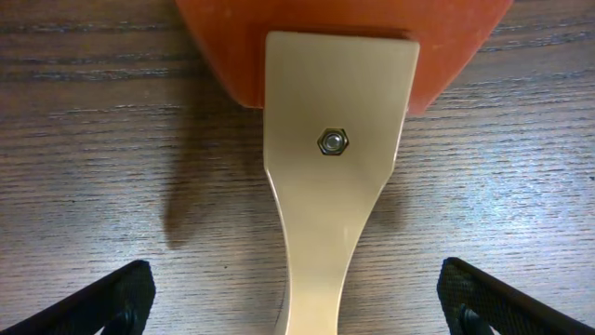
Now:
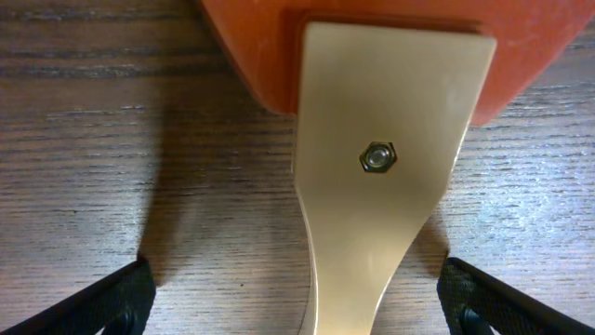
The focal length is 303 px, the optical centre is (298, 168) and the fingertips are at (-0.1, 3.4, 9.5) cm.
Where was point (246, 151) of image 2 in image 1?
[225, 142]
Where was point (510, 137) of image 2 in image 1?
[452, 126]
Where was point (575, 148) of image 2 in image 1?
[506, 135]
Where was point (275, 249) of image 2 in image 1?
[254, 232]
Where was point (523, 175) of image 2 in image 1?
[466, 159]
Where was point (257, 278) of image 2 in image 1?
[240, 260]
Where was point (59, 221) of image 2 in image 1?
[58, 211]
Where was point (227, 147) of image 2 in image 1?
[208, 139]
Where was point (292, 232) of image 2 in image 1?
[268, 215]
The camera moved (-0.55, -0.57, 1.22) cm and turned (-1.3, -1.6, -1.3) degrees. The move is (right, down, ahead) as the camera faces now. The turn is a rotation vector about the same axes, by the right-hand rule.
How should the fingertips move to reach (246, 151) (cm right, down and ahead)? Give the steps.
Match in image 1: (225, 142)
Lens distortion: small
Without the rotation = (225, 142) rotated by (1.3, 1.6, 1.3) degrees = (234, 134)
Parallax in y = 134 - 151 = -17 px
Pixels from centre = 134 - 168 = -34 px
Depth = (focal length * move down - pixels from centre * move ahead) / parallax = (303 * (-0.57) - (-34) * 1.22) / (-17) = (-172.71 - (-41.48)) / (-17) = -131.23 / (-17) = 7.7 cm
Right of the camera = (x - centre x) * depth / focal length = (246 - 298) * 7.7 / 303 = -1.3 cm
Down from the camera = (y - centre y) * depth / focal length = (151 - 168) * 7.7 / 303 = -0.4 cm
From the fingertips = (right, down, depth) - fingertips = (-1.3, -0.4, 7.7) - (-0.1, 3.4, 9.5) = (-1.2, -3.8, -1.8) cm
If I closed now, would that point be between the fingertips? no
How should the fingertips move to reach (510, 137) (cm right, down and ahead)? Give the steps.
Match in image 1: (452, 126)
Lens distortion: small
Without the rotation = (452, 126) rotated by (1.3, 1.6, 1.3) degrees = (464, 122)
Parallax in x = 464 - 510 = -46 px
Pixels from centre = 464 - 298 = 166 px
Depth = (focal length * move right - pixels from centre * move ahead) / parallax = (303 * (-0.55) - 166 * 1.22) / (-46) = (-166.65 - 202.52) / (-46) = -369.17 / (-46) = 8.0 cm
Right of the camera = (x - centre x) * depth / focal length = (510 - 298) * 8.0 / 303 = 5.6 cm
Down from the camera = (y - centre y) * depth / focal length = (137 - 168) * 8.0 / 303 = -0.8 cm
From the fingertips = (right, down, depth) - fingertips = (5.6, -0.8, 8.0) - (-0.1, 3.4, 9.5) = (5.7, -4.2, -1.5) cm
If I closed now, would that point be between the fingertips? no
